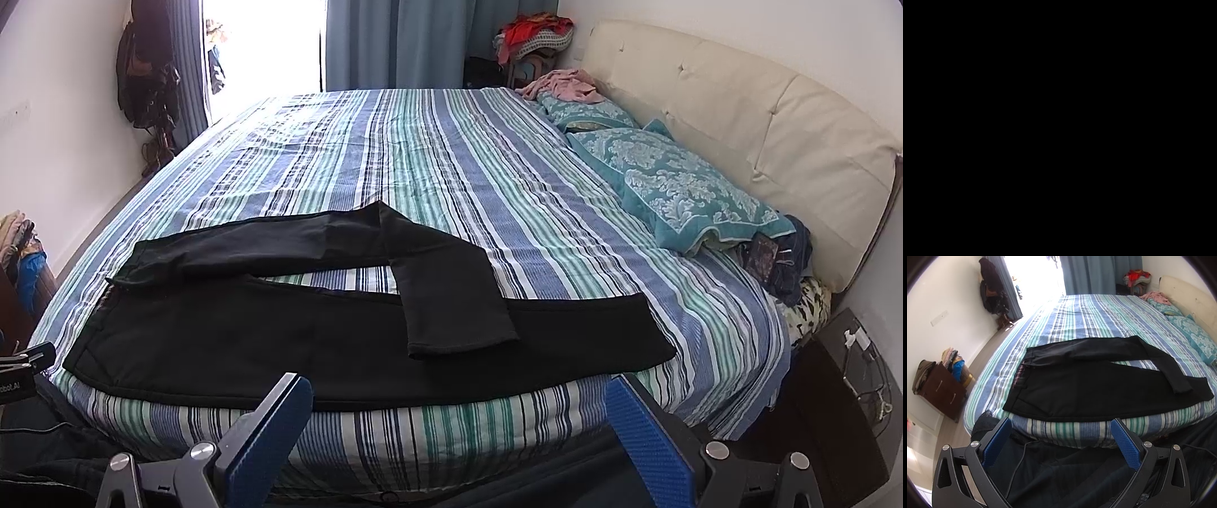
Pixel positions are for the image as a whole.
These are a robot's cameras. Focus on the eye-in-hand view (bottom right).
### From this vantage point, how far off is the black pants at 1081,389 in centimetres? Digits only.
35.9

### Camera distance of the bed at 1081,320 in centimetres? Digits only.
72.1

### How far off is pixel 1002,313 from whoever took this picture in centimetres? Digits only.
192.4

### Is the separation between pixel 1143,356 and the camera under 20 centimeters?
No

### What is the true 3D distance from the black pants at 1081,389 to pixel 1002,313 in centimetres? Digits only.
249.5

